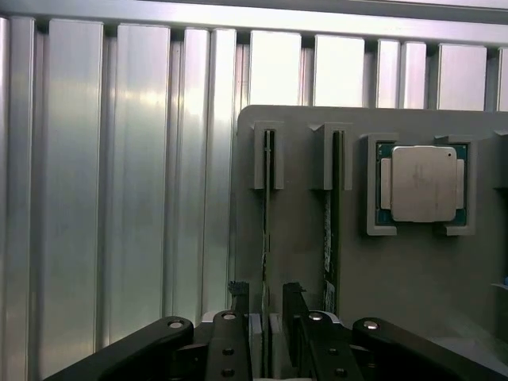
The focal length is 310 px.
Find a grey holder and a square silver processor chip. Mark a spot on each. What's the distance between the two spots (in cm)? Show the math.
Grey holder: at (297, 238), depth ≈ 18.5 cm
Square silver processor chip: at (421, 182), depth ≈ 17.4 cm
Offset across the image ≈ 7.6 cm
Depth offset = 18.5 - 17.4 = 1.1 cm
Total distance = √(offset across the image² + depth offset²) = √(7.6² + 1.1²) = 7.7 cm
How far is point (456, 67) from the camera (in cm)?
19.6
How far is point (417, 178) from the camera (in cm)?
17.4
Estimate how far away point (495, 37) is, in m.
0.20
